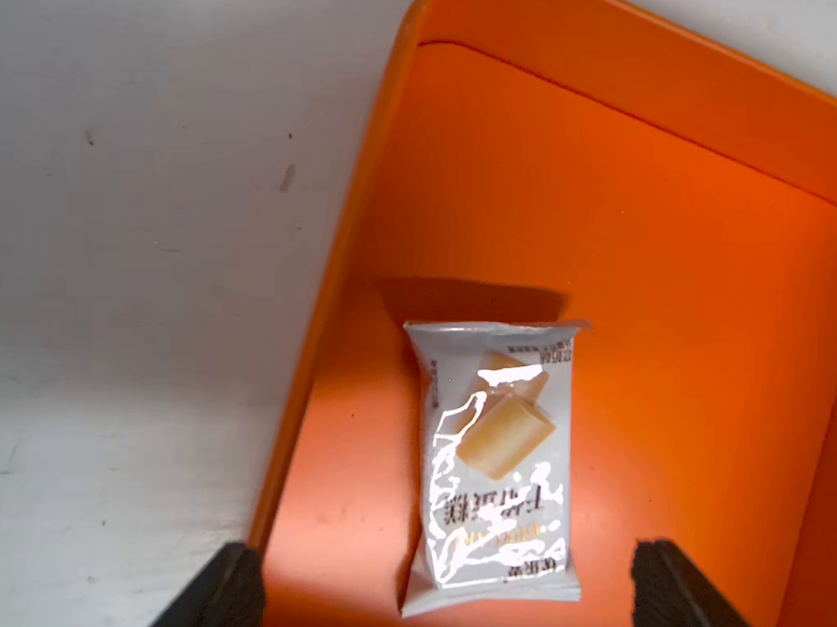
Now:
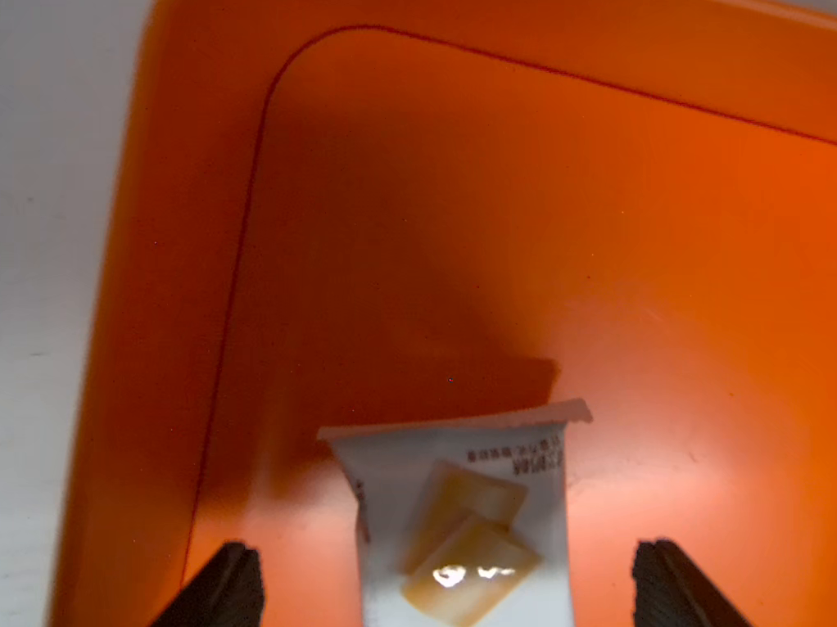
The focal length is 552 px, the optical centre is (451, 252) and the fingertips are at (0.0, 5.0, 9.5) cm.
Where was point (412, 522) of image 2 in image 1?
[467, 395]
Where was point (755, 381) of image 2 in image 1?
[690, 321]
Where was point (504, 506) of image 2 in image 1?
[532, 387]
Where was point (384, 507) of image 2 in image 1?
[448, 381]
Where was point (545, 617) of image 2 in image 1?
[553, 474]
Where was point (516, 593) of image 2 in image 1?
[534, 453]
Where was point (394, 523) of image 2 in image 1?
[454, 394]
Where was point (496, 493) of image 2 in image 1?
[527, 377]
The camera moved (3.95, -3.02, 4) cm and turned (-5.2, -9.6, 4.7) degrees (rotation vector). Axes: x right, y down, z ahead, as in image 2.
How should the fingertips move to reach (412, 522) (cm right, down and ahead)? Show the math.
Same point in image 1: (467, 395)
Lens distortion: small
With the camera's turn undone = (467, 395) rotated by (5.2, 9.6, -4.7) degrees = (569, 339)
Disparity in y = 339 - 522 = -183 px
Pixels from centre = 339 - 252 = 87 px
Depth = (focal length × move down - pixels from centre × move ahead) / disparity = (552 × (-3.02) - 87 × 4) / (-183) = (-1667.04 - 348) / (-183) = -2015.04 / (-183) = 11.0 cm
Right of the camera ≈ -0.8 cm
Down from the camera ≈ 5.1 cm
From the fingertips = (right, down, depth) - fingertips = (-0.8, 5.1, 11.0) - (0.0, 5.0, 9.5) = (-0.8, 0.1, 1.5) cm
Is that point where the fingertips would close? maybe
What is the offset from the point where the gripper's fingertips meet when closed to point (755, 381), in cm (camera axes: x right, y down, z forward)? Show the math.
Same point in image 1: (690, 321)
Lens distortion: small
With the camera's turn undone = (690, 321) rotated by (5.2, 9.6, -4.7) degrees = (811, 249)
Disparity in y = 249 - 381 = -132 px
Pixels from centre = 249 - 252 = -3 px
Depth = (focal length × move down - pixels from centre × move ahead) / disparity = (552 × (-3.02) - (-3) × 4) / (-132) = (-1667.04 - (-12)) / (-132) = -1655.04 / (-132) = 12.5 cm
Right of the camera ≈ 6.9 cm
Down from the camera ≈ 2.8 cm
From the fingertips = (right, down, depth) - fingertips = (6.9, 2.8, 12.5) - (0.0, 5.0, 9.5) = (6.9, -2.2, 3.0) cm
Is that point where the fingertips would close? no
